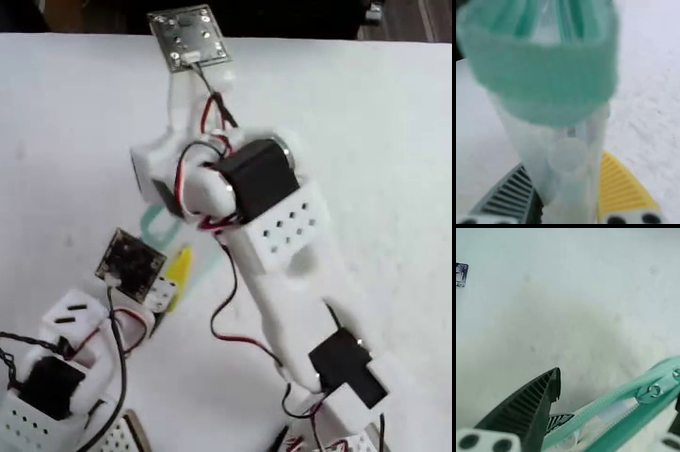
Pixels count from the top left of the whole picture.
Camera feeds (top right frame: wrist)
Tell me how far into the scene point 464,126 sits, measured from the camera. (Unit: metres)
0.315 m
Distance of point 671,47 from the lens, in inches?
14.6 in
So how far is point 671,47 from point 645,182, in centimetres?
25.7 cm
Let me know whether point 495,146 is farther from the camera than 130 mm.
yes
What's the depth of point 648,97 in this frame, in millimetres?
304 mm
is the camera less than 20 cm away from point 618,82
no
